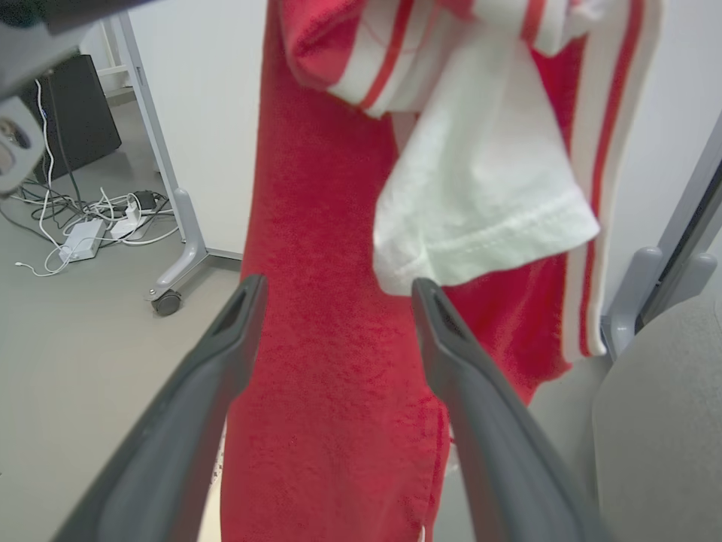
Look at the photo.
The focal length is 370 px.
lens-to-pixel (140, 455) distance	5 cm
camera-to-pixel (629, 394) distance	42 cm
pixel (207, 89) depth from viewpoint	68 cm
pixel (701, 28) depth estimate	45 cm
